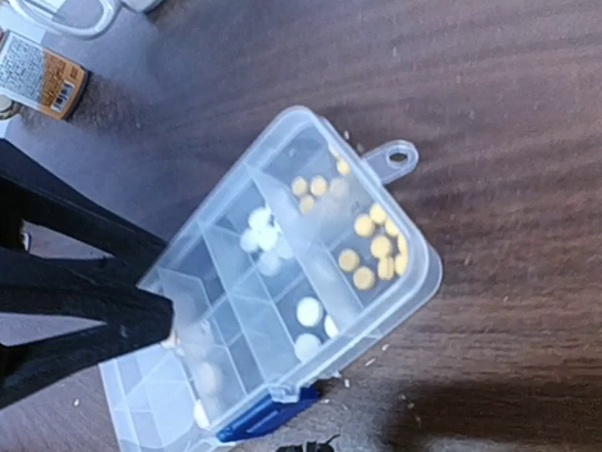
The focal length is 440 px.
Operator: Estimate the camera's range to the spot at pixel column 345, row 410.
Robot: The spot at pixel column 345, row 410 sits about 11.0 centimeters away.
Operator: Estimate the camera's range to the spot at pixel column 60, row 10.
Robot: The spot at pixel column 60, row 10 sits about 62.4 centimeters away.
Operator: Estimate the camera's range to the spot at pixel column 478, row 394.
Robot: The spot at pixel column 478, row 394 sits about 9.0 centimeters away.
Operator: Estimate the camera's range to the spot at pixel column 322, row 292.
Robot: The spot at pixel column 322, row 292 sits about 11.0 centimeters away.
Operator: Estimate the camera's range to the spot at pixel column 68, row 152.
Robot: The spot at pixel column 68, row 152 sits about 31.2 centimeters away.
